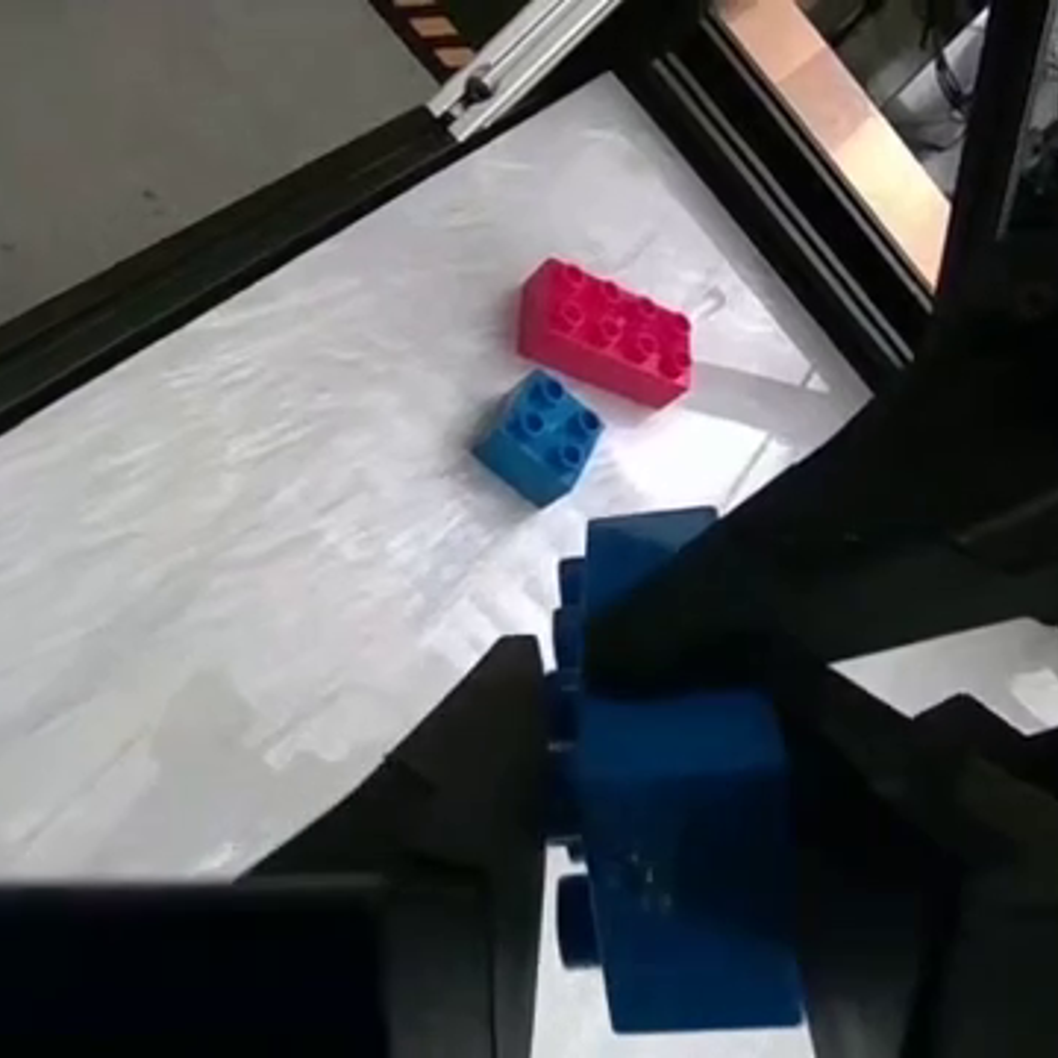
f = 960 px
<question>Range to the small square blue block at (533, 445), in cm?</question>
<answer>Its depth is about 30.9 cm.</answer>
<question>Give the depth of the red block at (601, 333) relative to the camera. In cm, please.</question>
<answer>Looks like 33.5 cm.</answer>
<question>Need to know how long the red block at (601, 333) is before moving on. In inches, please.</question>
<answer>It measures roughly 2.6 in.</answer>
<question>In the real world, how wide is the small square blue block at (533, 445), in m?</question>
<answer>I'd put it at 0.033 m.</answer>
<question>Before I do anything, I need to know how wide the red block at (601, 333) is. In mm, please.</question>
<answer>Around 35 mm across.</answer>
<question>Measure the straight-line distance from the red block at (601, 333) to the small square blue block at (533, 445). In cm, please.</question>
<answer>Roughly 5.4 cm in a straight line.</answer>
